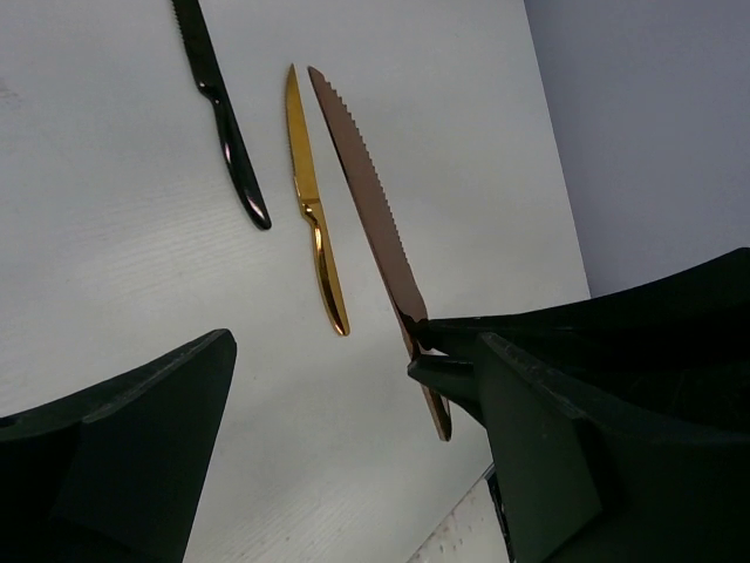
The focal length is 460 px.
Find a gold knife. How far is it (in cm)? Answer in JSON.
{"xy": [311, 199], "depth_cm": 35.7}
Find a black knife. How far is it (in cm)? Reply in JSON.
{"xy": [223, 117], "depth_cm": 30.9}
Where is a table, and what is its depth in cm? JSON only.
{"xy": [117, 258], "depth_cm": 26.6}
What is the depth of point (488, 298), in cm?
51.4
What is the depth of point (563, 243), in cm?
64.4
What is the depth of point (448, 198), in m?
0.475
